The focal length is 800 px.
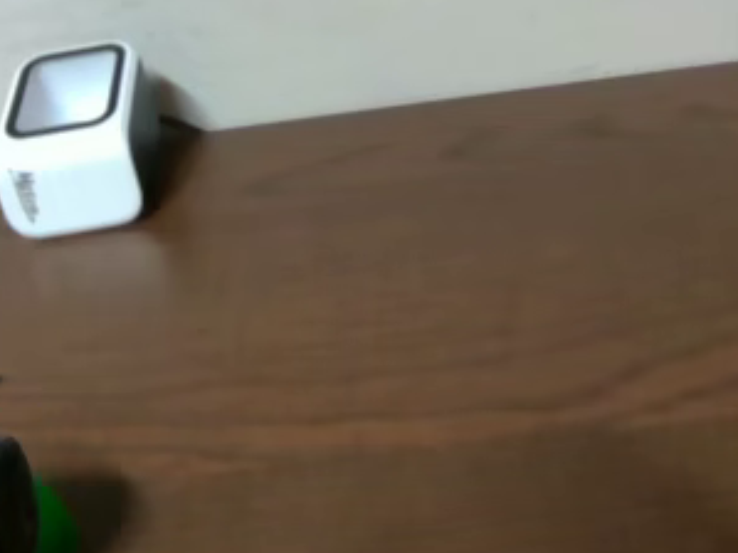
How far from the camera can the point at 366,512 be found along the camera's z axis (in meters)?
0.302

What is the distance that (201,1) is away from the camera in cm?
56.5

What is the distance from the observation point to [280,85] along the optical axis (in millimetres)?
598

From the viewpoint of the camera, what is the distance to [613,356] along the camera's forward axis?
1.115ft

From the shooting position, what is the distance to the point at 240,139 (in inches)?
23.54

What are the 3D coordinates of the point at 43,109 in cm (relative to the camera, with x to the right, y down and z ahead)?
(-20.7, -10.8, 52.2)

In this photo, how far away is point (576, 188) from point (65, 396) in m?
0.289

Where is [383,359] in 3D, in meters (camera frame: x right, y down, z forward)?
(0.008, 0.037, 0.369)

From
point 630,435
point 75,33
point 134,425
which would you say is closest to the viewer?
point 630,435

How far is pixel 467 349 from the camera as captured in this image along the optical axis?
36.2 centimetres

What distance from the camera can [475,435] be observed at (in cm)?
32.1

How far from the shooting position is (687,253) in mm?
387

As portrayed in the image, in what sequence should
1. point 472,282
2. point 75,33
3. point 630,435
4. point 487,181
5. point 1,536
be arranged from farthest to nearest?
point 75,33
point 487,181
point 472,282
point 630,435
point 1,536

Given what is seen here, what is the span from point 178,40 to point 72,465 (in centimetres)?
34.0

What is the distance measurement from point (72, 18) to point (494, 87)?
31.0cm

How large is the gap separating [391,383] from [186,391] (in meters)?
0.096

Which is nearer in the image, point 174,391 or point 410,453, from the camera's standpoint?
point 410,453

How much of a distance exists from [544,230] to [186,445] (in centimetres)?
21.0

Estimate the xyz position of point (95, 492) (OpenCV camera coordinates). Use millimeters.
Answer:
(-110, 87, 340)

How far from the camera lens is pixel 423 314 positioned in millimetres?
389

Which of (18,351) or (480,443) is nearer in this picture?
(480,443)

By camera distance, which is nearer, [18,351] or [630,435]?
[630,435]

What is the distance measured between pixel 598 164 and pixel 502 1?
152 mm
